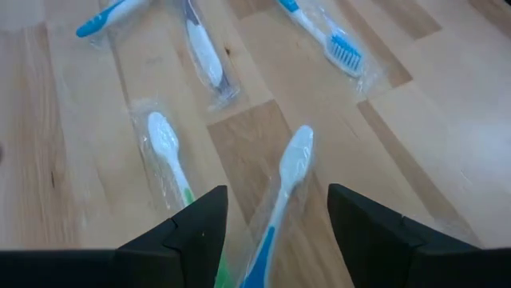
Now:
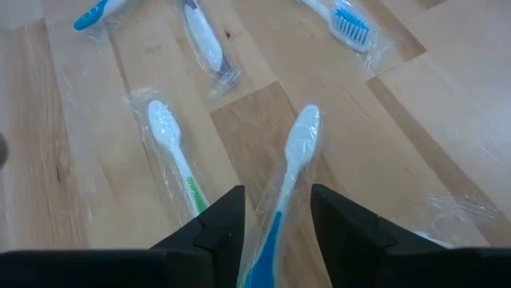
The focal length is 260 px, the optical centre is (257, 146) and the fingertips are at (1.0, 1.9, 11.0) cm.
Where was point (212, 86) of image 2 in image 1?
[211, 101]
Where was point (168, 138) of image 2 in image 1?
[166, 150]
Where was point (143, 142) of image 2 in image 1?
[141, 152]
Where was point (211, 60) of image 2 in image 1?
[212, 75]
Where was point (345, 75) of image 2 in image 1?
[338, 98]
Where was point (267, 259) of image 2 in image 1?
[259, 272]
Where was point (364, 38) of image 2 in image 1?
[356, 64]
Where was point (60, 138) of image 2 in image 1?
[56, 142]
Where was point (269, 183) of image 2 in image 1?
[263, 198]
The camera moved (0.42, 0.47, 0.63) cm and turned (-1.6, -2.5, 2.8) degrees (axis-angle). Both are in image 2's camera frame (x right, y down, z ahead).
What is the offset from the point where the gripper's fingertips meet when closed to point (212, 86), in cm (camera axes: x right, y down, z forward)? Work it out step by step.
In image 1: (211, 101)
Lens distortion: small
Without the rotation = (211, 101) rotated by (1.6, 2.5, -2.8) degrees = (220, 96)
Parallax in y = 96 − 86 = 10 px
Pixels from centre = 96 − 146 = -50 px
Depth = (focal length × move down − pixels from centre × move ahead) ÷ parallax = (260 × 0.47 − (-50) × 0.63) ÷ 10 = (122.2 − (-31.5)) ÷ 10 = 153.7 ÷ 10 = 15.4 cm
Right of the camera = (x − centre x) × depth ÷ focal length = (212 − 257) × 15.4 ÷ 260 = -2.7 cm
Down from the camera = (y − centre y) × depth ÷ focal length = (86 − 146) × 15.4 ÷ 260 = -3.6 cm
Offset = (right, down, depth) − fingertips = (-2.7, -3.6, 15.4) − (1.0, 1.9, 11.0) = (-3.7, -5.5, 4.4) cm
Is that point where the fingertips would close? no
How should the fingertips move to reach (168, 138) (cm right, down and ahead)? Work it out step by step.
In image 1: (166, 150)
Lens distortion: small
Without the rotation = (166, 150) rotated by (1.6, 2.5, -2.8) degrees = (179, 147)
Parallax in x = 179 − 168 = 11 px
Pixels from centre = 179 − 257 = -78 px
Depth = (focal length × move right − pixels from centre × move ahead) ÷ parallax = (260 × 0.42 − (-78) × 0.63) ÷ 11 = (109.2 − (-49.14)) ÷ 11 = 158.34 ÷ 11 = 14.4 cm
Right of the camera = (x − centre x) × depth ÷ focal length = (168 − 257) × 14.4 ÷ 260 = -4.9 cm
Down from the camera = (y − centre y) × depth ÷ focal length = (138 − 146) × 14.4 ÷ 260 = -0.4 cm
Offset = (right, down, depth) − fingertips = (-4.9, -0.4, 14.4) − (1.0, 1.9, 11.0) = (-5.9, -2.3, 3.4) cm
Is that point where the fingertips would close? no
